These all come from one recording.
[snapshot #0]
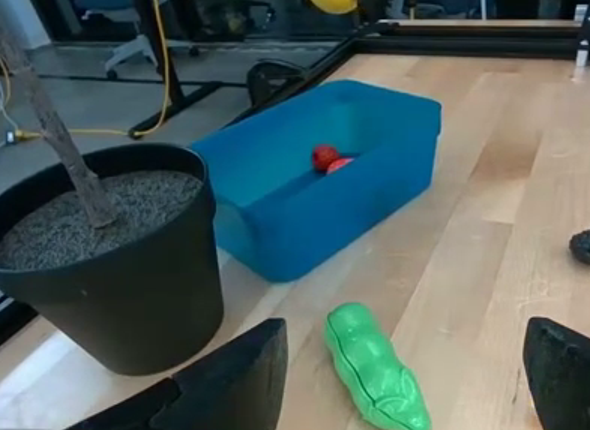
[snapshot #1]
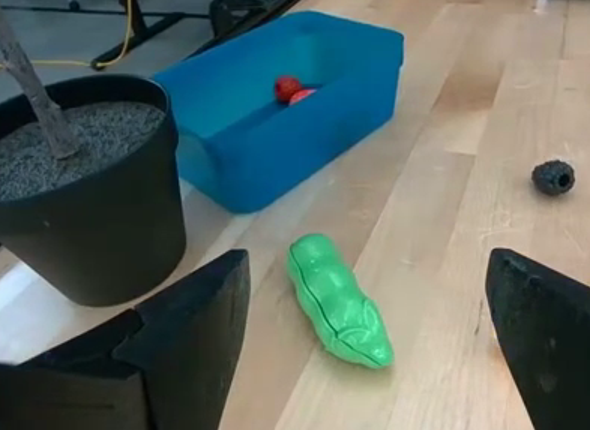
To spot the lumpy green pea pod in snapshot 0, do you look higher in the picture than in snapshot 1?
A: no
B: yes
A: no
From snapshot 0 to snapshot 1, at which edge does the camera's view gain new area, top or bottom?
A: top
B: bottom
B: bottom
